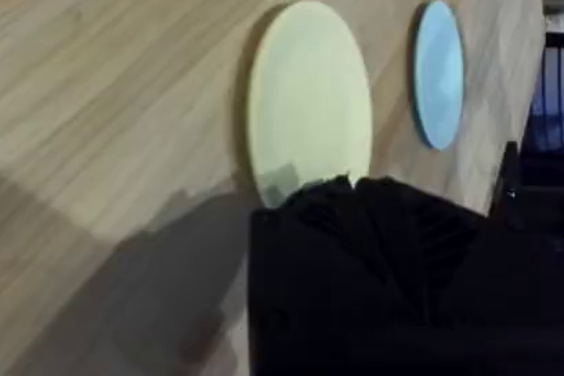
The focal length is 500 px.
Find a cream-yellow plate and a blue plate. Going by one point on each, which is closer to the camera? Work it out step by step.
Cream-yellow plate: at (307, 93), depth ≈ 24.2 cm
Blue plate: at (440, 47), depth ≈ 39.9 cm
Compare the depths: 24.2 < 39.9
Closer to the camera: cream-yellow plate
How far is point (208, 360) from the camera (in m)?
0.19
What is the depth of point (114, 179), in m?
0.15
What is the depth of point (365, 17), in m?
0.30
